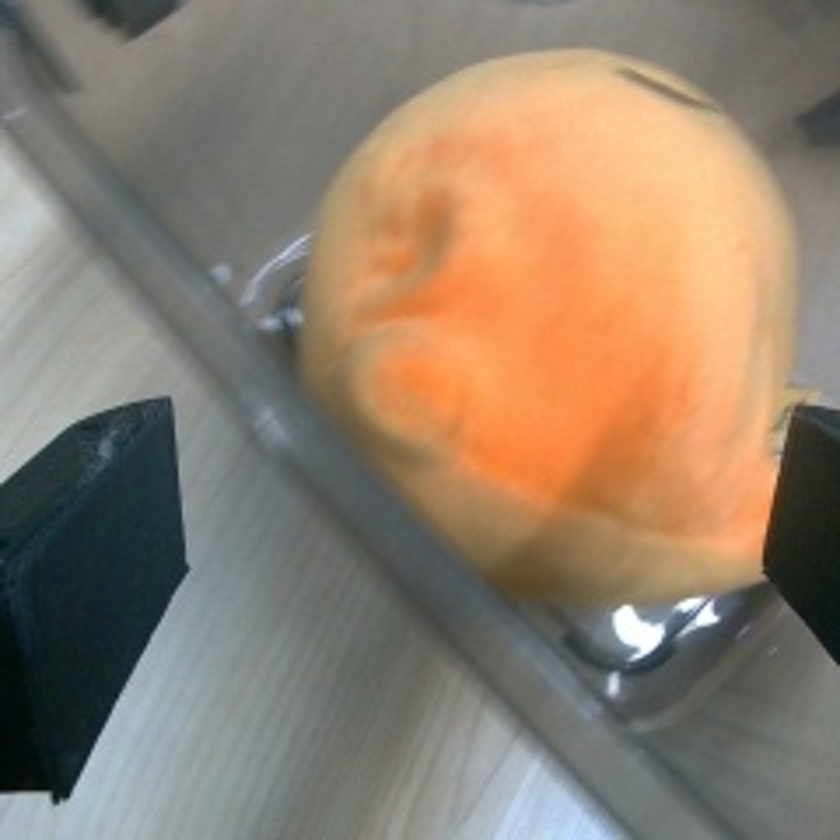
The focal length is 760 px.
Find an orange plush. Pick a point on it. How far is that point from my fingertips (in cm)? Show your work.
Where the fingertips would meet: at (470, 471), depth ≈ 11.4 cm
Orange plush: at (547, 344), depth ≈ 13.8 cm
Ahead = object depth - fingertip depth = 13.8 - 11.4 = 2.4 cm
Right of the fingertips ≈ 1.6 cm
Down from the fingertips ≈ -2.1 cm
Straight-line distance = √(ahead² + right² + down²) = √(2.4² + 1.6² + (-2.1)²) = 3.6 cm
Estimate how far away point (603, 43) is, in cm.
29.5
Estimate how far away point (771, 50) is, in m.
0.292
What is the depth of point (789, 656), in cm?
22.5
